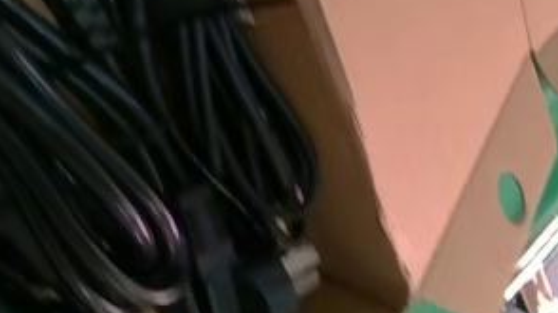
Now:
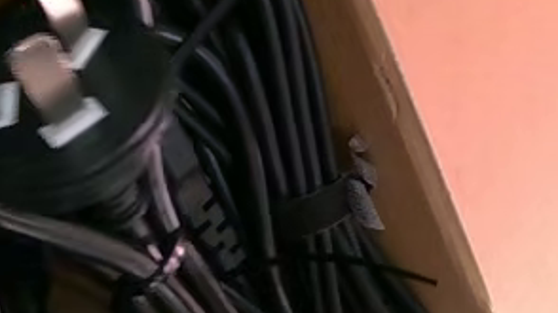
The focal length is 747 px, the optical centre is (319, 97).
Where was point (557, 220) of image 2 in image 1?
[443, 66]
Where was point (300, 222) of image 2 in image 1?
[173, 11]
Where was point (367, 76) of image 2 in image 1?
out of view
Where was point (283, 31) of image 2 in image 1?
out of view
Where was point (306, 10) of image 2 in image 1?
out of view
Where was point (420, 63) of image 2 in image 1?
out of view
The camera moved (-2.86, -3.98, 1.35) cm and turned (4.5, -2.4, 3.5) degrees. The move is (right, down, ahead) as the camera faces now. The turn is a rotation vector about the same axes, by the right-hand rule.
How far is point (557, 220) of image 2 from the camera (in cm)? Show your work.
Match in image 1: (443, 66)
Lens distortion: small
Without the rotation = (443, 66) rotated by (-4.5, 2.4, -3.5) degrees = (475, 116)
Disparity in y = 116 - 220 = -104 px
Pixels from centre = 116 - 97 = 19 px
Depth = (focal length × move down - pixels from centre × move ahead) / disparity = (747 × (-3.98) - 19 × 1.35) / (-104) = (-2973.06 - 25.65) / (-104) = -2998.71 / (-104) = 28.8 cm
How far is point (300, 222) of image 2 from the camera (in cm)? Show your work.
Match in image 1: (173, 11)
Lens distortion: small
Without the rotation = (173, 11) rotated by (-4.5, 2.4, -3.5) degrees = (203, 78)
Disparity in y = 78 - 222 = -144 px
Pixels from centre = 78 - 97 = -19 px
Depth = (focal length × move down - pixels from centre × move ahead) / disparity = (747 × (-3.98) - (-19) × 1.35) / (-144) = (-2973.06 - (-25.65)) / (-144) = -2947.41 / (-144) = 20.5 cm
